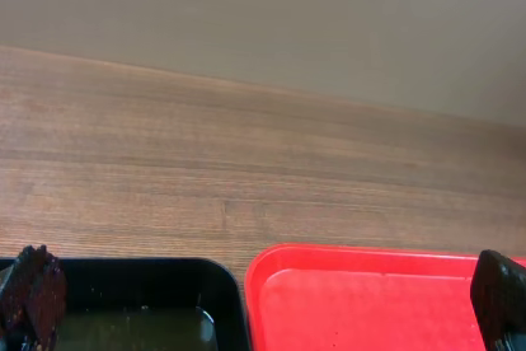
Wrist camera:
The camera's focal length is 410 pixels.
EE-frame vertical error the black tray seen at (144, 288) = down 134 mm
end effector to the black tray axial = 119 mm
the black tray side relative to gripper (left/right) = left
